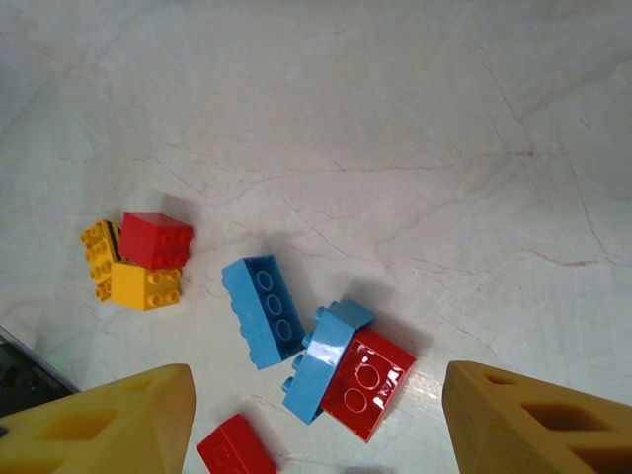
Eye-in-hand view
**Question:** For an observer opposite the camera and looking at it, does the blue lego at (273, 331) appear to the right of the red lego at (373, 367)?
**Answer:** yes

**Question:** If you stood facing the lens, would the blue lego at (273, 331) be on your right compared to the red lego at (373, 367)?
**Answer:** yes

